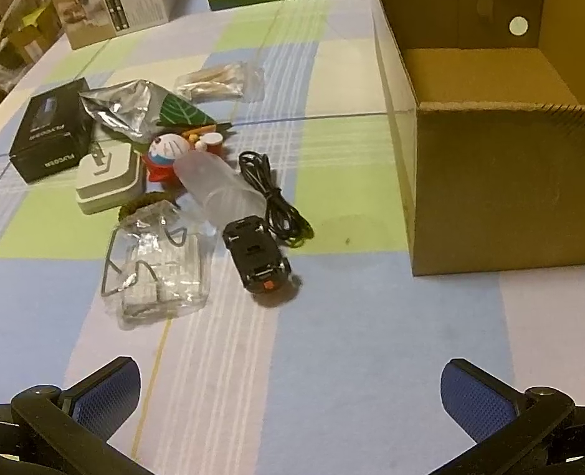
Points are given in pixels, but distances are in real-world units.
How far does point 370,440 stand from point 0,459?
21.0cm

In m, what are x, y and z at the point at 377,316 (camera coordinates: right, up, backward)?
(0.053, -0.049, -0.282)

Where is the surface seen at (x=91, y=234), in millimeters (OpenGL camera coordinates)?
(-173, 3, -377)

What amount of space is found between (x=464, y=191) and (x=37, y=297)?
32.4 cm

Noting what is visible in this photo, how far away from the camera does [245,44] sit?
573mm

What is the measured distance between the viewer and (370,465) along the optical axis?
0.22m

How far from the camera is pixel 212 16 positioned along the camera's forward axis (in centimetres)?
66.3

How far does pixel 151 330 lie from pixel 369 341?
144 millimetres

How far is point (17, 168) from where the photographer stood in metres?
0.43

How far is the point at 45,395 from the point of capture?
0.08 meters

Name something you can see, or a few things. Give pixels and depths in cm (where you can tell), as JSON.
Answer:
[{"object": "black cable", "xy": [273, 193]}, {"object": "clear plastic packet", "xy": [157, 264]}, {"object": "frosted bottle", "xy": [217, 187], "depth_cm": 35.2}, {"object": "black toy car", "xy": [260, 253], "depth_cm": 30.7}]

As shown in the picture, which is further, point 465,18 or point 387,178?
point 465,18

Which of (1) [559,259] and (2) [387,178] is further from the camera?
(2) [387,178]

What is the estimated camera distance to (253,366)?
272 millimetres

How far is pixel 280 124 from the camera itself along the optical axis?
0.44 m

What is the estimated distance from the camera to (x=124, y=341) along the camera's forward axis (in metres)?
0.30

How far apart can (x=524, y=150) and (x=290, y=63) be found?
36.4 cm

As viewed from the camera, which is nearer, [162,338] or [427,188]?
[427,188]
